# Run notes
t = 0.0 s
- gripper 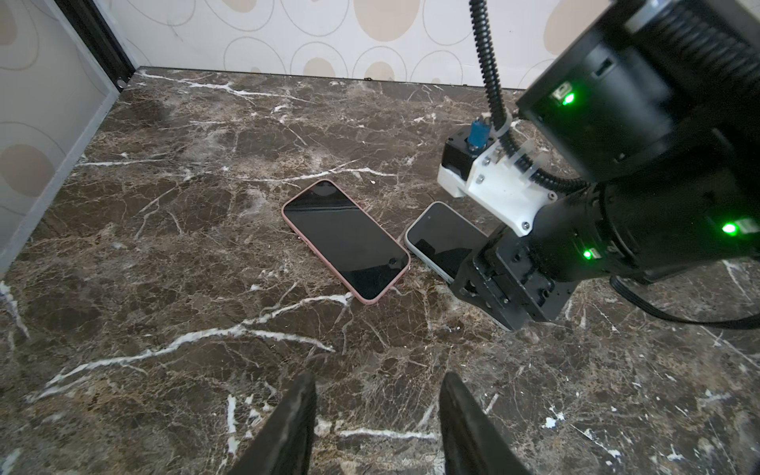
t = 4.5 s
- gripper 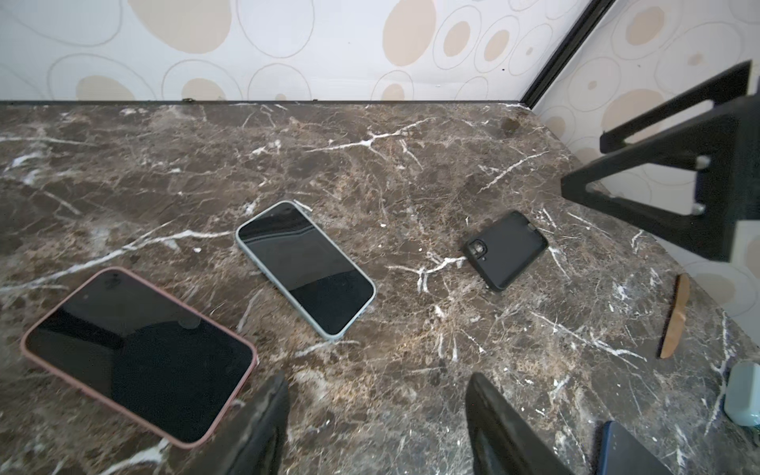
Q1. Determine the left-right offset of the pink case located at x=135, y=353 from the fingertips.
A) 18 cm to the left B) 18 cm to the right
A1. A) 18 cm to the left

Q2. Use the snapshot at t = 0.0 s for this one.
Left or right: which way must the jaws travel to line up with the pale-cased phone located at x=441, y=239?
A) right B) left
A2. A) right

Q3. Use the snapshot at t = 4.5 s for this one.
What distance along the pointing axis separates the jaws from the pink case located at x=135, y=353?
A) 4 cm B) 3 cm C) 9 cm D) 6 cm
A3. C) 9 cm

